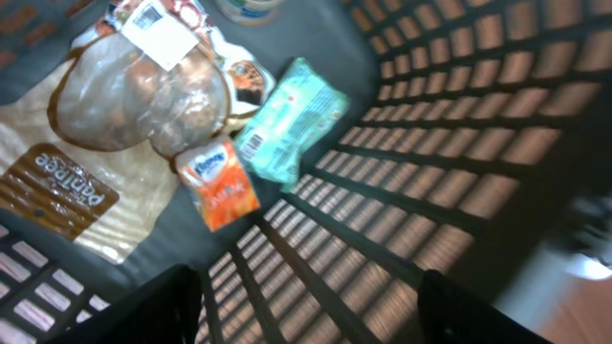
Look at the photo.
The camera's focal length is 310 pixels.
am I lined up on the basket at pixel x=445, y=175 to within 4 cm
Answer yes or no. no
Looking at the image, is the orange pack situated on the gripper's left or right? left
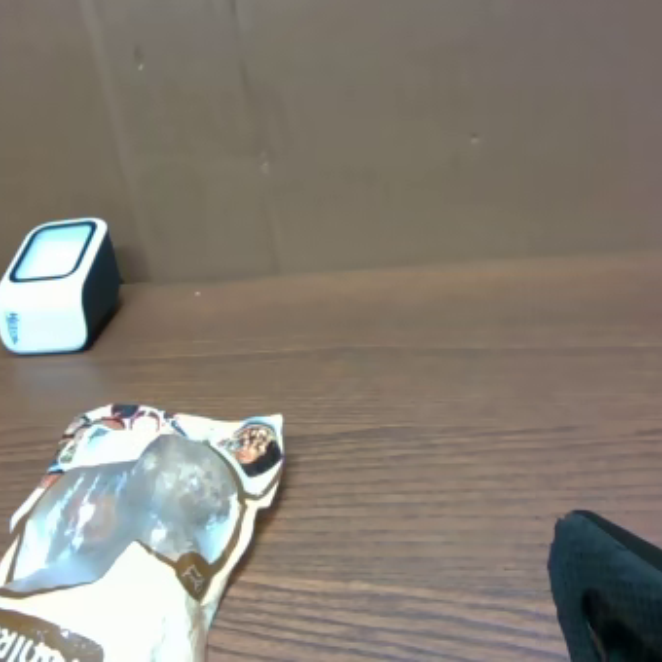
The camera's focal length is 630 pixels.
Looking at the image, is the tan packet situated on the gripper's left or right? left
